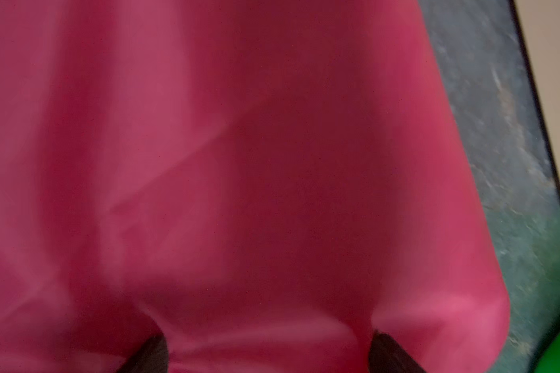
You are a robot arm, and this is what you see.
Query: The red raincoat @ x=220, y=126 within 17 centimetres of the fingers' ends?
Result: yes
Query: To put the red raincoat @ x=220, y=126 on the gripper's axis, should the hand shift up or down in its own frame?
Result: up
